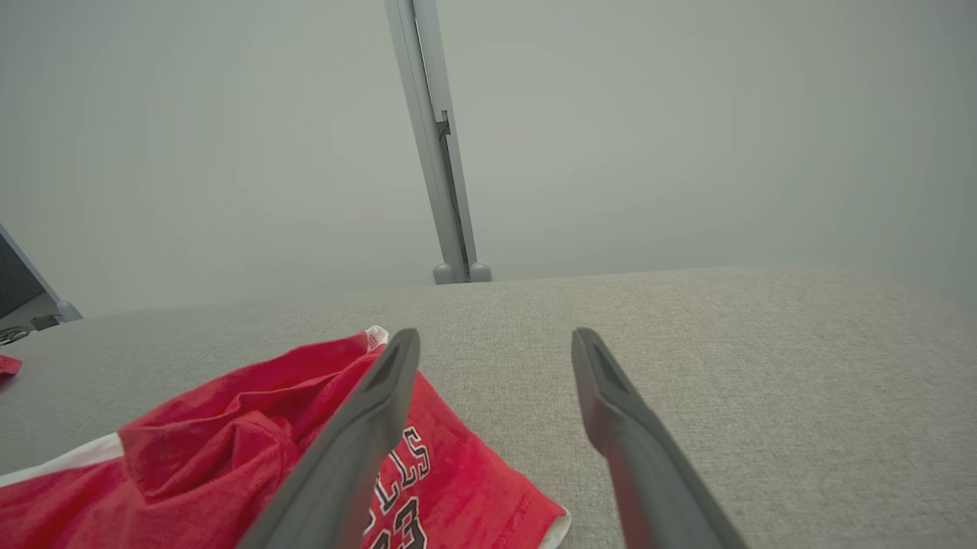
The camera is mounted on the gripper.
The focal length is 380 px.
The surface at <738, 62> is 17 centimetres above the tabletop.
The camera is 17 centimetres above the tabletop.
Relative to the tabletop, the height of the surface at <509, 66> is 20 centimetres.
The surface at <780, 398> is 0 centimetres above the tabletop.
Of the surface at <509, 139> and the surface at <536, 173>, the surface at <536, 173> is lower.
